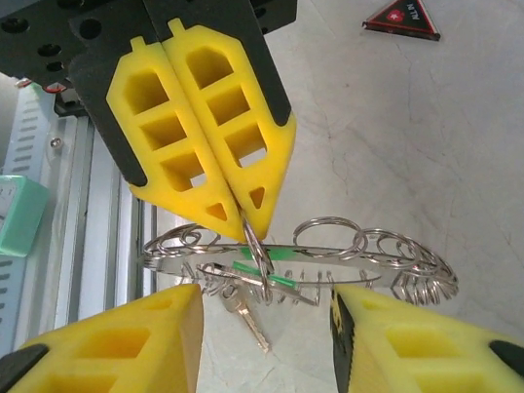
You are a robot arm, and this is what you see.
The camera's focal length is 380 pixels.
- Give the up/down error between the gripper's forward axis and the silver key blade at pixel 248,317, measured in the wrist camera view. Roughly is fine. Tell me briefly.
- Around 14 cm down, I think.
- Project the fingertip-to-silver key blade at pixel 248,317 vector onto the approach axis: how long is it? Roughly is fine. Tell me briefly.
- 12 cm from the fingertips.
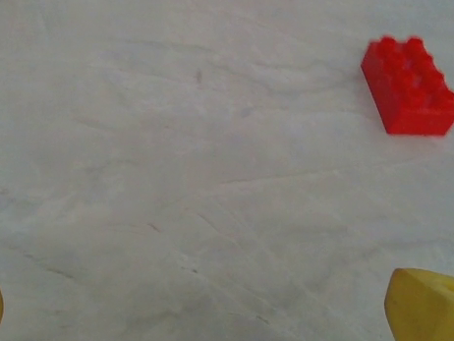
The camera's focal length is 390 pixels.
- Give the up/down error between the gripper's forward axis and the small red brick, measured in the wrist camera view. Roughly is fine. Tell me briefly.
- Around 1 cm up, I think.
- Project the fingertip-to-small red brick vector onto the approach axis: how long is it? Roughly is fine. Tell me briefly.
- 13 cm from the fingertips.
